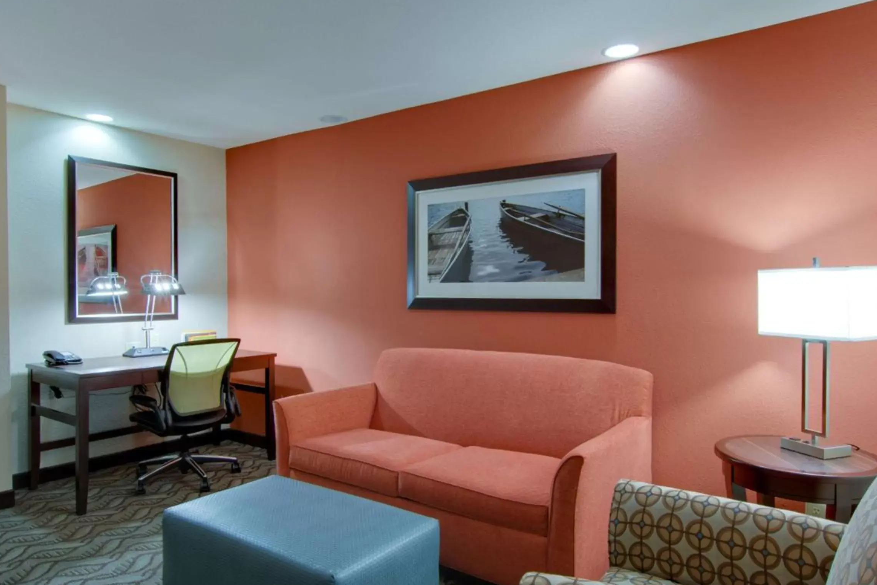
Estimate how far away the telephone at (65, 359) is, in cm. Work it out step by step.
Opposite edges: (43, 358), (82, 358)
Real size across the line of sight ≈ 22.6 cm
Size in the image = 82 - 43 = 39 px
Focal length ≈ 590 px
Distance from the camera = focal length * real size / size in the image = 590 * 22.6 / 39 = 341.9 cm
